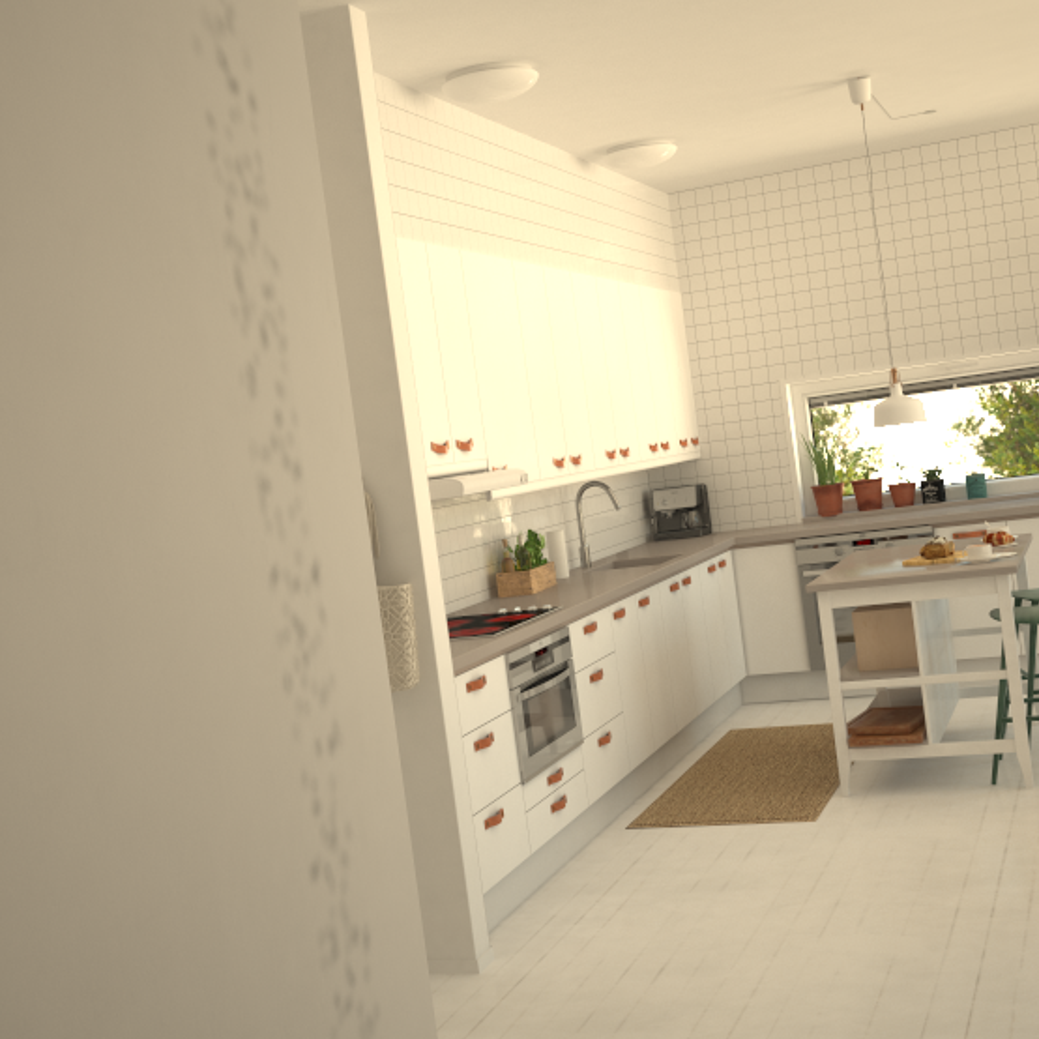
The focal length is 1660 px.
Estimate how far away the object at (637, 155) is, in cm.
787.4
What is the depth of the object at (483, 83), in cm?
596.1
